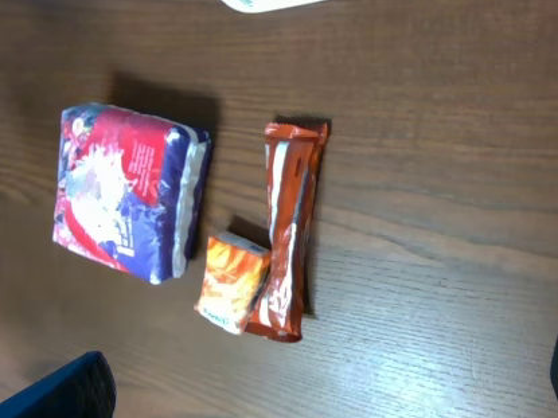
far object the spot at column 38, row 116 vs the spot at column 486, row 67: The spot at column 38, row 116.
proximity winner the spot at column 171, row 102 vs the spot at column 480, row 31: The spot at column 480, row 31.
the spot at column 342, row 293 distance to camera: 35.2cm.
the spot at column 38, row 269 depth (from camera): 52.7cm.
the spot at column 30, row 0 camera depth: 47.0cm.
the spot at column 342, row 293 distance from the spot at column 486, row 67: 19.8cm.
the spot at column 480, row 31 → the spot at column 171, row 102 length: 26.3cm.
